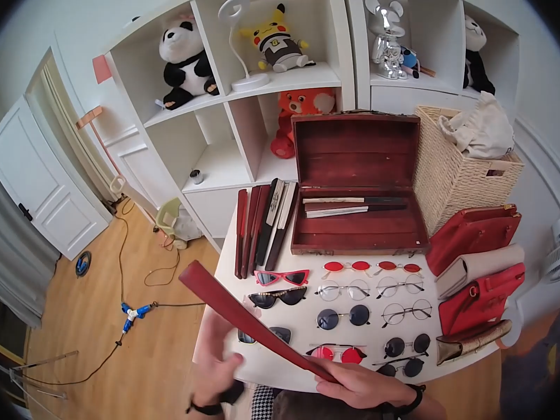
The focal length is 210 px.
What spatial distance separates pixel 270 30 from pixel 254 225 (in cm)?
72.1

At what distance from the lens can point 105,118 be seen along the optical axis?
3.179 ft

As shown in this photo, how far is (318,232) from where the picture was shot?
60.2 centimetres

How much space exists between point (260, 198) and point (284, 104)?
36.9 cm

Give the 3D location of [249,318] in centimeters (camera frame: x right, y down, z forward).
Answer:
(-3.3, 12.0, 21.3)

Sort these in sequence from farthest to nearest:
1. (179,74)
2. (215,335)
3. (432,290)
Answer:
1. (179,74)
2. (432,290)
3. (215,335)

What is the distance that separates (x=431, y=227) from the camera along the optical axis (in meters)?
0.51

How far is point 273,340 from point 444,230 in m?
0.45

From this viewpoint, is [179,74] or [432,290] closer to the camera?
[432,290]

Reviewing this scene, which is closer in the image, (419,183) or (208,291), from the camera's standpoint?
(208,291)

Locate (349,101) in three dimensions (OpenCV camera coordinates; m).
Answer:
(0.203, -0.313, 0.538)

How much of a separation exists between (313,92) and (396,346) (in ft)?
2.57

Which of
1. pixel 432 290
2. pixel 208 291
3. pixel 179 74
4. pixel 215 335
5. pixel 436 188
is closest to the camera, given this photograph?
pixel 208 291

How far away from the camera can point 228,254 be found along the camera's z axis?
602 mm

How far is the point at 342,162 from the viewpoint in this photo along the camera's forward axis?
67.2 centimetres

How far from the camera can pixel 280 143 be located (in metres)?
0.81

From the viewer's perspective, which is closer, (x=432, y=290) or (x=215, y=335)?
(x=215, y=335)

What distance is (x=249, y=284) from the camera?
1.749 feet

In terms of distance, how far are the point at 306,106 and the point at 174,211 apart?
4.254 feet

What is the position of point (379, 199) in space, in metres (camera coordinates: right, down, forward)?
(0.311, -0.032, 0.617)

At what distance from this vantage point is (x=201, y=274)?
0.21 meters

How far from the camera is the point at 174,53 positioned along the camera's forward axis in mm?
471

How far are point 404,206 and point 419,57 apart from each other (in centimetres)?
60.9
